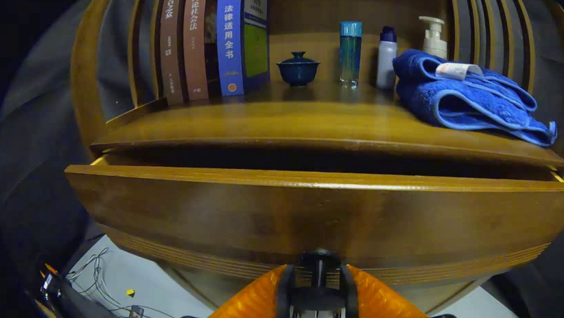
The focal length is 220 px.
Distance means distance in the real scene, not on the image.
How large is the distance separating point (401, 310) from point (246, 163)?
137 millimetres

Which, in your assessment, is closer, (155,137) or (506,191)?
(506,191)

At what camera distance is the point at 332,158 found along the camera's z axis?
14.0 centimetres

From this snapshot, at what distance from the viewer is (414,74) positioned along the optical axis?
188mm

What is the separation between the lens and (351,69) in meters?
0.351

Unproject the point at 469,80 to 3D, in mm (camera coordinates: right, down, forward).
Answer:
(175, -98, 148)

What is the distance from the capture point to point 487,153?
112 mm

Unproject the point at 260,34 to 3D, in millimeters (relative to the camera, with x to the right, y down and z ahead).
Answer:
(-54, -282, 380)

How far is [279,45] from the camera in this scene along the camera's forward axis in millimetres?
443

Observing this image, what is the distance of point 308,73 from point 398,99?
0.160 m

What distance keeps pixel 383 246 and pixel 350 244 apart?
20mm

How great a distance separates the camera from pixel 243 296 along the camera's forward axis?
0.295 feet

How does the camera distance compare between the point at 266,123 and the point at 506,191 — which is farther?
the point at 266,123

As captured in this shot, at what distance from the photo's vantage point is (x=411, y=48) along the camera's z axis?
0.372 m

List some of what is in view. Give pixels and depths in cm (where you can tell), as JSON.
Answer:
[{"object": "pump dispenser", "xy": [434, 37], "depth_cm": 27.3}, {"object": "crumpled blue towel", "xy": [465, 97], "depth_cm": 13.9}, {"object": "clear blue-tinted bottle", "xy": [350, 53]}, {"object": "pale floor", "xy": [163, 286]}, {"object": "small dark-blue lidded bowl", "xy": [298, 69], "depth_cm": 33.8}]

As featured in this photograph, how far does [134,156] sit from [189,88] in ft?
0.673

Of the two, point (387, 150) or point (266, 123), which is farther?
point (266, 123)

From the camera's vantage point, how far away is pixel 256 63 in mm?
386
